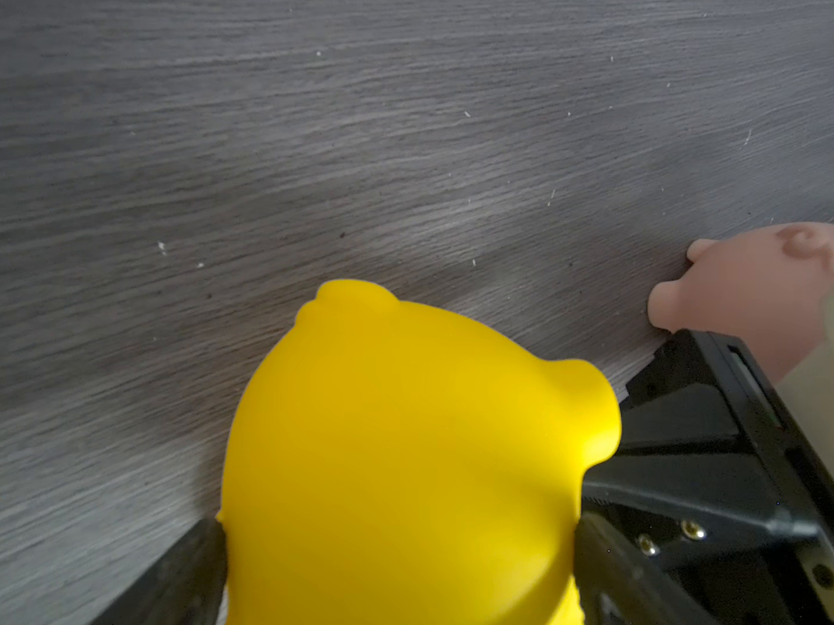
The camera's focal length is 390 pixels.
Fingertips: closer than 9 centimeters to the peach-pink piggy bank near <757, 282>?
no
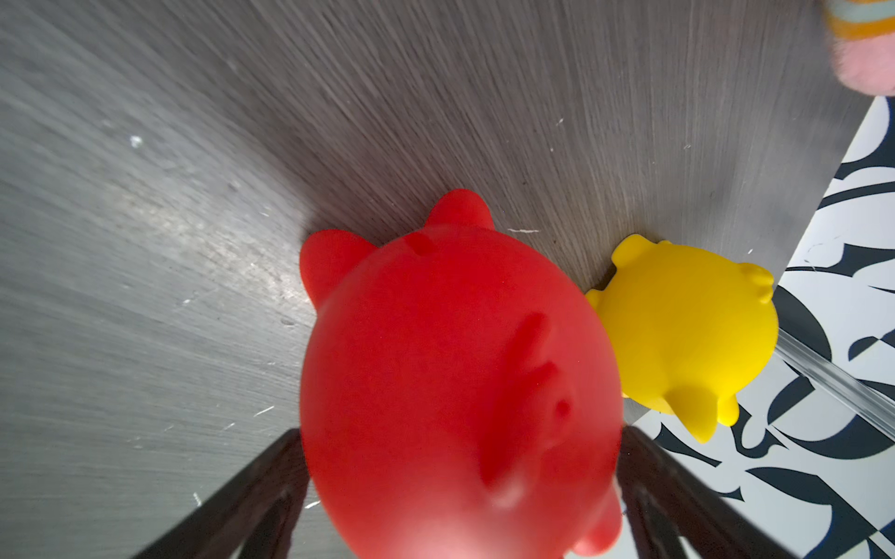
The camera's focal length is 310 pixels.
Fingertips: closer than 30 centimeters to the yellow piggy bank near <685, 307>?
yes
